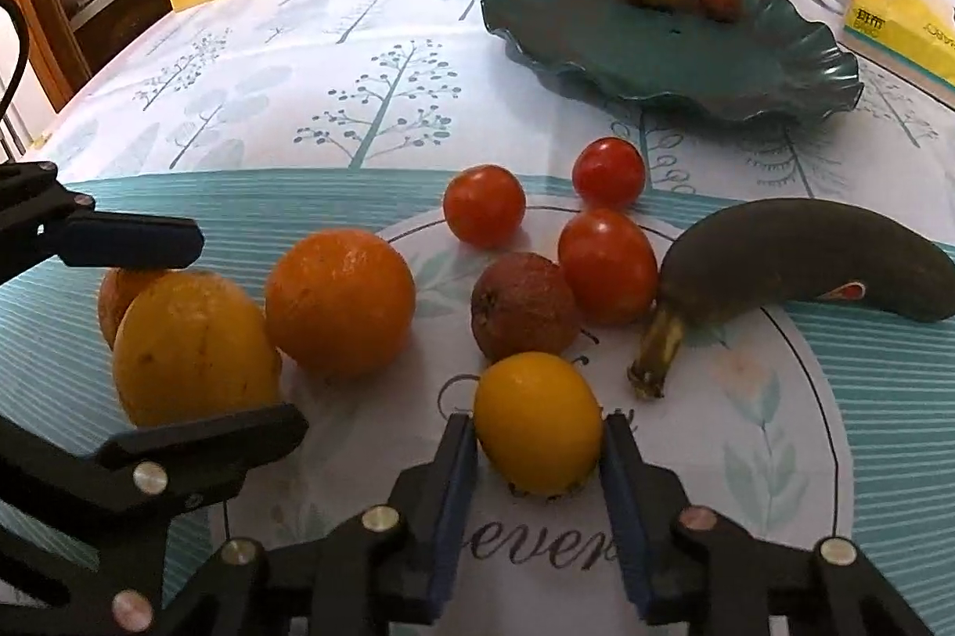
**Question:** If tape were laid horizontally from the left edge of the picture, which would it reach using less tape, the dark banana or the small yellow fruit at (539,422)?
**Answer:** the small yellow fruit

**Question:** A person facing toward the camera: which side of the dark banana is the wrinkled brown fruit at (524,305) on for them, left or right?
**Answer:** right

